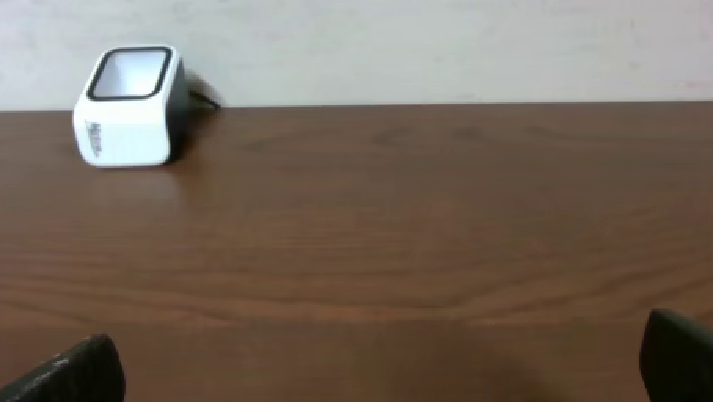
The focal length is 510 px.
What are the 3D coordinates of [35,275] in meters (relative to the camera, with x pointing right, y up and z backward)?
(-0.228, -0.053, -0.367)

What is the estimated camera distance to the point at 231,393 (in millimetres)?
282

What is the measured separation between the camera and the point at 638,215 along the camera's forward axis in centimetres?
40.3

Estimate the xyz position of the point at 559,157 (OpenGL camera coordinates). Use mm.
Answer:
(196, 42, -485)

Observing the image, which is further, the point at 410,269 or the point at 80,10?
the point at 80,10

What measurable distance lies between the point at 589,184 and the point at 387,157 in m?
0.18

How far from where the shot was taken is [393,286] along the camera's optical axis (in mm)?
347

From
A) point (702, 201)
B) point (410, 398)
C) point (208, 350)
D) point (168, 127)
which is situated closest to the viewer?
point (410, 398)

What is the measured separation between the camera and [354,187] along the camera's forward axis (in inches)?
17.80

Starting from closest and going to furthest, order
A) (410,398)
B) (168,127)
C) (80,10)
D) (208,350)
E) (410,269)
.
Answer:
(410,398)
(208,350)
(410,269)
(168,127)
(80,10)

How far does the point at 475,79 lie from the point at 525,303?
0.32m

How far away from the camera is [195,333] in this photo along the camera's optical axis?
1.046 ft

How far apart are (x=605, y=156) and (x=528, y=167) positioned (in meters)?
0.08

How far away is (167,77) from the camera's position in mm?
490

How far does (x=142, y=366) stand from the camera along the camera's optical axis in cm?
29.9

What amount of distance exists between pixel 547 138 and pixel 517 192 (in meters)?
0.12

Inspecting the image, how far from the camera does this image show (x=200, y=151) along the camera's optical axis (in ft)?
1.70

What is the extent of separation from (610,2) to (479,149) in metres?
0.21

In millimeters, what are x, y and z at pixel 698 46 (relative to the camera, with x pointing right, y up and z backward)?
(373, 169, -537)

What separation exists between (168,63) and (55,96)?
8.08 inches

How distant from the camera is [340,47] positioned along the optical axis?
558 mm

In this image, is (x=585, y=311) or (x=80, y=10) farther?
(x=80, y=10)

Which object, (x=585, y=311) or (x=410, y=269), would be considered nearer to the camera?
(x=585, y=311)
